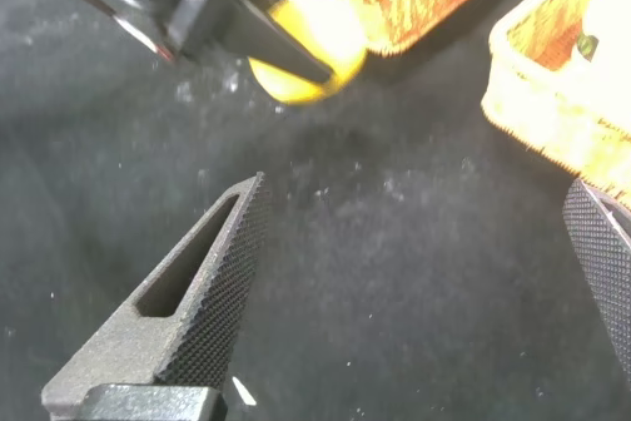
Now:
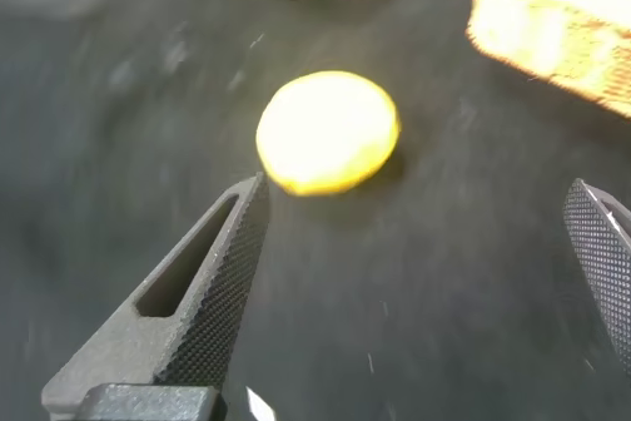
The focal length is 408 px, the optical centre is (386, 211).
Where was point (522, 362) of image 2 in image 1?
[482, 381]
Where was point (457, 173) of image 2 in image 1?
[452, 214]
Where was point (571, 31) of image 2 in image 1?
[560, 114]
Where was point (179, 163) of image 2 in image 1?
[219, 167]
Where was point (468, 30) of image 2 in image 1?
[482, 102]
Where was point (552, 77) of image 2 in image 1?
[544, 149]
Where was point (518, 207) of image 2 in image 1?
[500, 249]
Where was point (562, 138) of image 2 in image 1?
[545, 200]
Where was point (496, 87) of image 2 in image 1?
[496, 150]
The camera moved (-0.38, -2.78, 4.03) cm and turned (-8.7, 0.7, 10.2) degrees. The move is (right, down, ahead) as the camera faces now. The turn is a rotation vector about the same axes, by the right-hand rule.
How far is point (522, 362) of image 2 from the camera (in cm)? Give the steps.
Same point in image 1: (482, 381)
Lens distortion: small
Without the rotation = (482, 381) rotated by (8.7, -0.7, -10.2) degrees = (494, 294)
Disparity in y = 294 - 362 = -68 px
Pixels from centre = 294 - 211 = 83 px
Depth = (focal length × move down - pixels from centre × move ahead) / disparity = (408 × (-2.78) - 83 × 4.03) / (-68) = (-1134.24 - 334.49) / (-68) = -1468.73 / (-68) = 21.6 cm
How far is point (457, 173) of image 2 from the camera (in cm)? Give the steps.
Same point in image 1: (452, 214)
Lens distortion: small
Without the rotation = (452, 214) rotated by (8.7, -0.7, -10.2) degrees = (442, 141)
Disparity in y = 141 - 173 = -32 px
Pixels from centre = 141 - 211 = -70 px
Depth = (focal length × move down - pixels from centre × move ahead) / disparity = (408 × (-2.78) - (-70) × 4.03) / (-32) = (-1134.24 - (-282.1)) / (-32) = -852.14 / (-32) = 26.6 cm
